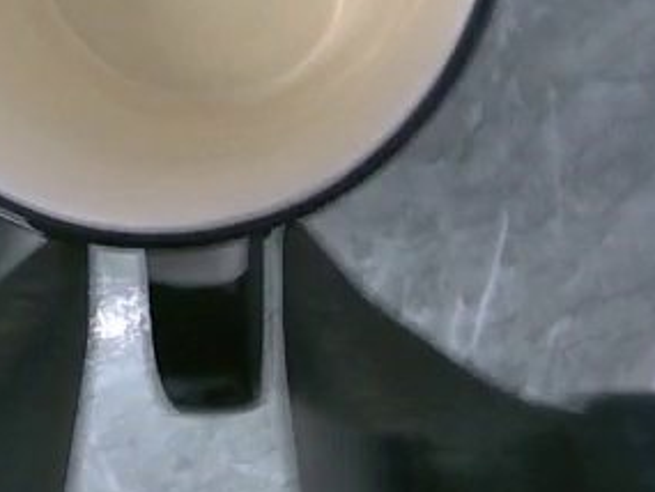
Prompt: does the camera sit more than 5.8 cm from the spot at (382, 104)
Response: yep

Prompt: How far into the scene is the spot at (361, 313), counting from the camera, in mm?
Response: About 105 mm.

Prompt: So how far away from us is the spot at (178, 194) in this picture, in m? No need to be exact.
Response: Estimated at 0.12 m.

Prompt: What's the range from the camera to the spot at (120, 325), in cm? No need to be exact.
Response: 21 cm.

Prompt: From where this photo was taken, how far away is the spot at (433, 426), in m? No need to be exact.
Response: The spot at (433, 426) sits about 0.07 m away.

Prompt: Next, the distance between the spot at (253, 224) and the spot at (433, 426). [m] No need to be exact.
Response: Roughly 0.05 m.

